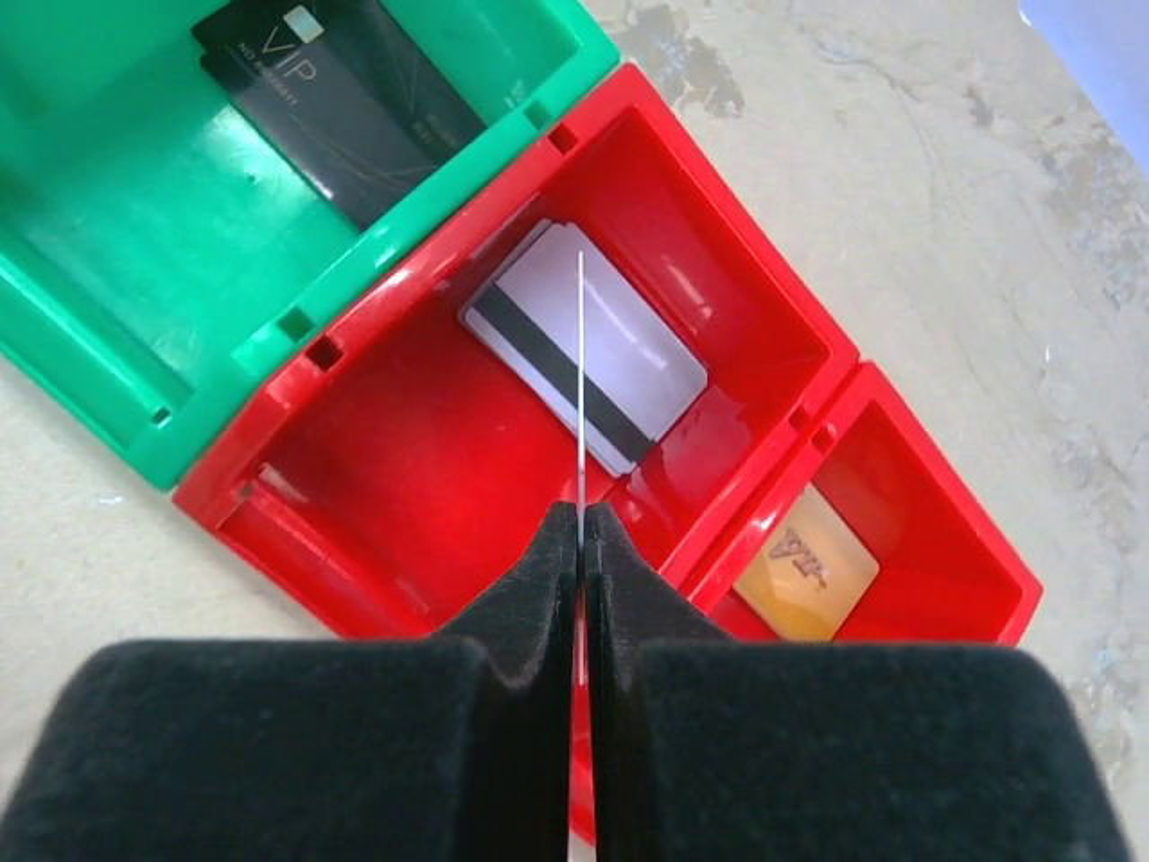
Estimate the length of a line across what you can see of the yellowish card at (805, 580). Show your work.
Real span ≈ 5.6 cm
Edge pixels: (771, 625), (847, 527)
Span in the image = √((847 - 771)² + (625 - 527)²) = 124 px
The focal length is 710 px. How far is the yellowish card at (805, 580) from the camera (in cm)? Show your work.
Depth = focal length · real span / span in the image = 710 · 5.6 / 124 = 32.1 cm
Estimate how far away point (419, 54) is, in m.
0.253
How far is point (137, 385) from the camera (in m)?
0.187
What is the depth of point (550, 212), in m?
0.263
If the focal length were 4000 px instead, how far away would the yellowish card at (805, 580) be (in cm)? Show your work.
Depth = focal length · real span / span in the image = 4000 · 5.6 / 124 = 180.6 cm
